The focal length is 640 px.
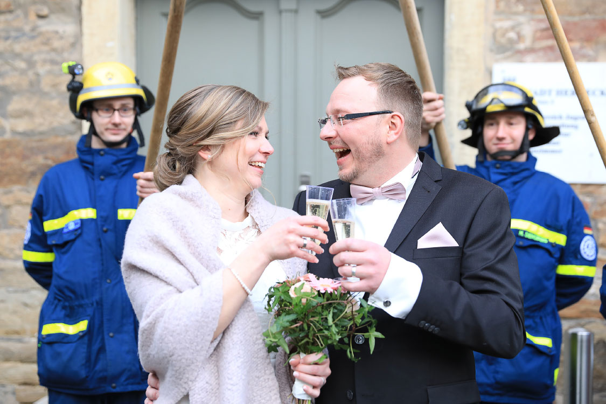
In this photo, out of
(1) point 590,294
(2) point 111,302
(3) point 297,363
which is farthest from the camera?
(1) point 590,294

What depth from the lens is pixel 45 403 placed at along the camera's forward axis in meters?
4.39

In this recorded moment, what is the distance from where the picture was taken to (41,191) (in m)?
3.82

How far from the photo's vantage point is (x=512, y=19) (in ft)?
14.8

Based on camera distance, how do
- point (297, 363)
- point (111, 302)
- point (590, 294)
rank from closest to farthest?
1. point (297, 363)
2. point (111, 302)
3. point (590, 294)

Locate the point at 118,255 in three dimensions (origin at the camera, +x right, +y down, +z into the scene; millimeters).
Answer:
(-1053, 306, 3643)

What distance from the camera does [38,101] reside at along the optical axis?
4777 millimetres

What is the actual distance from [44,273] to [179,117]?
1984 mm

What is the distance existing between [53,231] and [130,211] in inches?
18.0

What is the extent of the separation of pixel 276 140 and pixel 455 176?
2.73 m

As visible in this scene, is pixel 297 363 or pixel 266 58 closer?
pixel 297 363

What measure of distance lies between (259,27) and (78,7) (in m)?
1.36

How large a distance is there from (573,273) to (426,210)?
5.71 ft

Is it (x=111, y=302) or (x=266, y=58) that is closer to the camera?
(x=111, y=302)

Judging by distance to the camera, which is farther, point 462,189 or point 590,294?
point 590,294

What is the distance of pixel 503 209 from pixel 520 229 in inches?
55.7

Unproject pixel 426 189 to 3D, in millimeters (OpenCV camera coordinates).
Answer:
(451, -46, 2318)

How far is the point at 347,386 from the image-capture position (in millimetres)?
2164

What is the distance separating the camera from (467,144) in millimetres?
4203

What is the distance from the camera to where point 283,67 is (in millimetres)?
4930

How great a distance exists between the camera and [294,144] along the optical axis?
16.3 feet

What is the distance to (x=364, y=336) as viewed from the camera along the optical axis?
207cm

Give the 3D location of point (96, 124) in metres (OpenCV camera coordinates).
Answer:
(-1.27, -0.48, 3.92)
